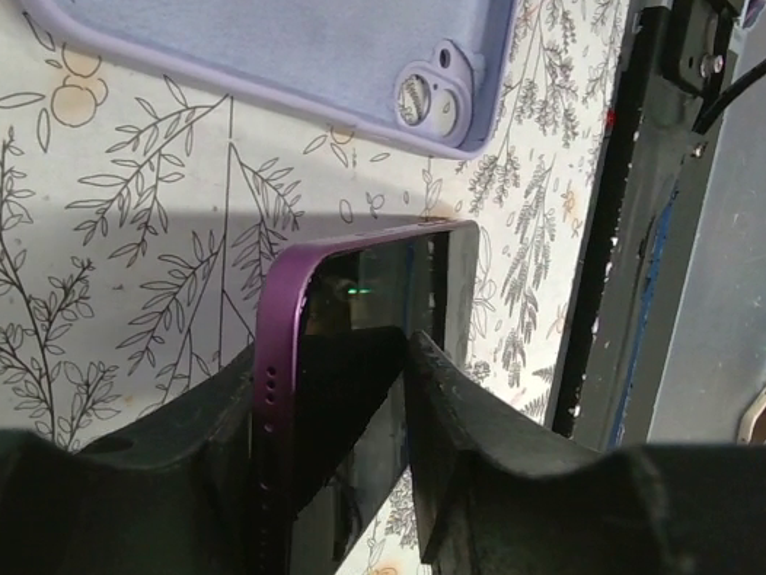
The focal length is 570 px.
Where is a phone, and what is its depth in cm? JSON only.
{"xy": [342, 304], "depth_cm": 10.5}
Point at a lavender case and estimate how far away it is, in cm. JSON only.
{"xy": [363, 24], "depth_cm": 16.6}
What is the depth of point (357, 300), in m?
0.111
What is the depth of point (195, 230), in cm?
14.8
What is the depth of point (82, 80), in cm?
12.3
